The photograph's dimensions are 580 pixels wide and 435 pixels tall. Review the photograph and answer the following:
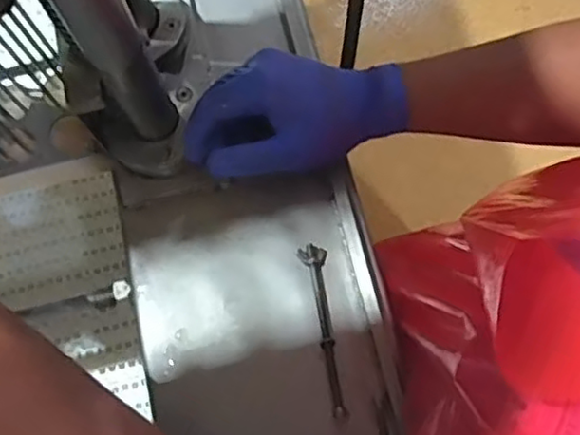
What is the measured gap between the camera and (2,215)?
2.294ft

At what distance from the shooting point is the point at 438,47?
1.679 meters

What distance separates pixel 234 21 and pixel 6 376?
33.4cm

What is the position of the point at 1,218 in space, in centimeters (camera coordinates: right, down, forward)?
(-29.8, 0.1, 69.8)

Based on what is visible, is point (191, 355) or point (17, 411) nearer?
point (17, 411)

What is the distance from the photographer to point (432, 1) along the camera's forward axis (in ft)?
5.563

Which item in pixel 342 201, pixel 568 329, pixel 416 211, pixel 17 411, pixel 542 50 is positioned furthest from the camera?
pixel 416 211

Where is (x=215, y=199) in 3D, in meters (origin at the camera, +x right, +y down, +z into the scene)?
(-0.057, -0.014, 0.522)

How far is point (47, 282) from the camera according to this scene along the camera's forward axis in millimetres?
667

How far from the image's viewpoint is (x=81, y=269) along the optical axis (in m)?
0.670

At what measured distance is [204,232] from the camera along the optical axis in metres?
0.515

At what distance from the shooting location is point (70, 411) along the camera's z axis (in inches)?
15.74

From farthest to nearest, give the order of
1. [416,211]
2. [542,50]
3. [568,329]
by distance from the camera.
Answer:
[416,211], [542,50], [568,329]

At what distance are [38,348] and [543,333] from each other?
1.001 ft

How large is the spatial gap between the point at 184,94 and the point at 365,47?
1.187m

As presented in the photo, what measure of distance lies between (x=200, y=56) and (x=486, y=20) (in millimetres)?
1326

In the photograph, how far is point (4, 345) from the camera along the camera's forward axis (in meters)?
0.404

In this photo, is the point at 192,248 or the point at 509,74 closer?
the point at 509,74

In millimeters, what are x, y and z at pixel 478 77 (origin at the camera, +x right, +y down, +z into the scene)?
(134, -99, 470)

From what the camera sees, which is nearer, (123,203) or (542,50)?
(542,50)

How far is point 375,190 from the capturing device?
4.871 feet

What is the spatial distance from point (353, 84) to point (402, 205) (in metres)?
1.022

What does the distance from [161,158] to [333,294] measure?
0.165 meters
